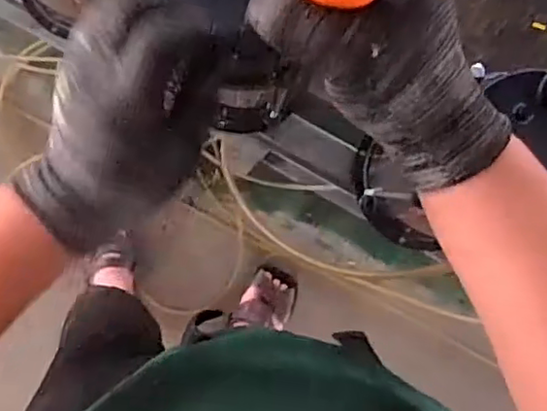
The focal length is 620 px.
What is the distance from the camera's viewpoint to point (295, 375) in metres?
0.373

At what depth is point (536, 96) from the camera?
395mm

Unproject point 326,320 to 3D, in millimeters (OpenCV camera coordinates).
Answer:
(112, 238, 1363)

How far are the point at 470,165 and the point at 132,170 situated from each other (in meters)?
0.174

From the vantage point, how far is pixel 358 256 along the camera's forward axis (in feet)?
4.716

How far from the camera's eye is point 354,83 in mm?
267

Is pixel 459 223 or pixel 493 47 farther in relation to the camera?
pixel 493 47

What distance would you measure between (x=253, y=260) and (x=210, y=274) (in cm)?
9.7

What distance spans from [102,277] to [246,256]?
30.8 cm

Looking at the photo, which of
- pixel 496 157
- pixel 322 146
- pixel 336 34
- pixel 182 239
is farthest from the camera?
pixel 182 239

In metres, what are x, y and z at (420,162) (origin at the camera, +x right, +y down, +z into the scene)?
(0.071, -0.021, 0.301)

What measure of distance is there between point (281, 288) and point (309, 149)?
799 millimetres

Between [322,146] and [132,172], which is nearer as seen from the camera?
[132,172]

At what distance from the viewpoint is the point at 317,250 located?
1.461 m

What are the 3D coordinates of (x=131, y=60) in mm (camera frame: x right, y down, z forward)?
(-71, -72, 300)

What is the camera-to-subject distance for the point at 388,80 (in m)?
0.267

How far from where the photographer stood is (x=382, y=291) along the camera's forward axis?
1299mm

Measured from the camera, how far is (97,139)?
0.321 metres

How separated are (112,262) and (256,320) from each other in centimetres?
33.3

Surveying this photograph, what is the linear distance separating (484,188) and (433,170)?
0.081 ft

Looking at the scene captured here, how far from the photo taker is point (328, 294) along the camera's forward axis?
4.466ft

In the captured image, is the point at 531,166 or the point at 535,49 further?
the point at 535,49

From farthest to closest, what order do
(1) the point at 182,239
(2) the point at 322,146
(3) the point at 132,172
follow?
(1) the point at 182,239
(2) the point at 322,146
(3) the point at 132,172
